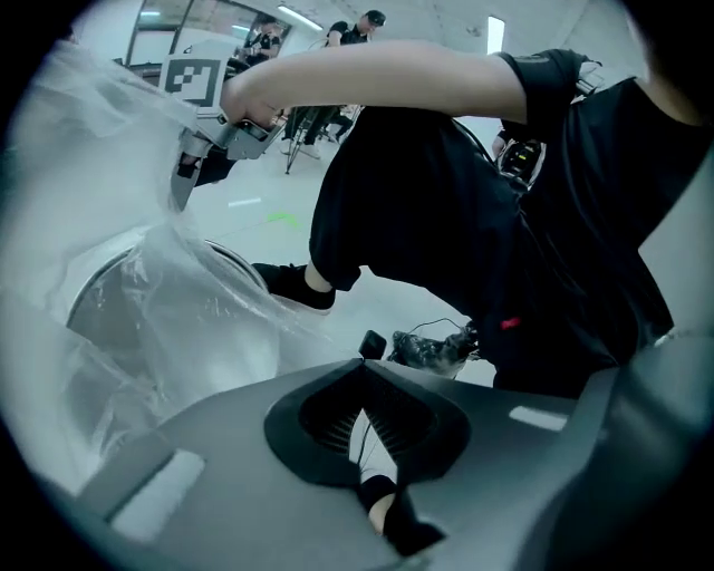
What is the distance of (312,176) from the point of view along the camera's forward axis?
1.156 meters

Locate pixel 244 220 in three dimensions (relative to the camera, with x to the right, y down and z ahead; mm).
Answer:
(-466, -243, 590)

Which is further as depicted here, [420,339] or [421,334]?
[421,334]

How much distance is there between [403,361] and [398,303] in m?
0.267

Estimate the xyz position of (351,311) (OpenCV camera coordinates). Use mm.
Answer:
(-25, 115, 590)

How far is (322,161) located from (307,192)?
871 millimetres

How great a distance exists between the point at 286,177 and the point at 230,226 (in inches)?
25.06

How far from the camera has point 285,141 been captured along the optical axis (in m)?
1.409

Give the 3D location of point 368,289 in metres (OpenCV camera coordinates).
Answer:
(0.040, 0.041, 0.687)

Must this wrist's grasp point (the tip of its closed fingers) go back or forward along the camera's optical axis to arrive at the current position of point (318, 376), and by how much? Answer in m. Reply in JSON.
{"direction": "back", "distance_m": 0.030}

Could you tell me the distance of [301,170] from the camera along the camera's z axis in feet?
3.778

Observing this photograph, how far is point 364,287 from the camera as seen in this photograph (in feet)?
2.247

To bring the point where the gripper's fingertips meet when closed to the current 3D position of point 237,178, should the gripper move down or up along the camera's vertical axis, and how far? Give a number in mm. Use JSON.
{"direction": "up", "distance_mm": 606}

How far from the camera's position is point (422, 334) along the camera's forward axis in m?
0.667

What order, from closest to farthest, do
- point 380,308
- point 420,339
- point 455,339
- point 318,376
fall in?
point 318,376 → point 455,339 → point 420,339 → point 380,308

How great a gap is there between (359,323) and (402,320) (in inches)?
7.83

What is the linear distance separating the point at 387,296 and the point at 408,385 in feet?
2.124

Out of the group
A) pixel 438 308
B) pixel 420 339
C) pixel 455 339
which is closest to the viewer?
pixel 455 339

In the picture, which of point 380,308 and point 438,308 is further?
point 438,308

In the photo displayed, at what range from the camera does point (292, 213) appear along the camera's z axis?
768mm

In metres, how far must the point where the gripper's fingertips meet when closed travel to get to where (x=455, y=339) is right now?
0.413

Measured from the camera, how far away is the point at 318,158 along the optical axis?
4.947ft

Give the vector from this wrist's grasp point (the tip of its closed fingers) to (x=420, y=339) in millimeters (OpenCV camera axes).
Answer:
(196, 148, 416)

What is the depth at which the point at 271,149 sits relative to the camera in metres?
1.163

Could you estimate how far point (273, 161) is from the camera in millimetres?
1044

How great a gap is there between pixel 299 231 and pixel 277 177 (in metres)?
0.535

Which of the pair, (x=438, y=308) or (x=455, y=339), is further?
(x=438, y=308)
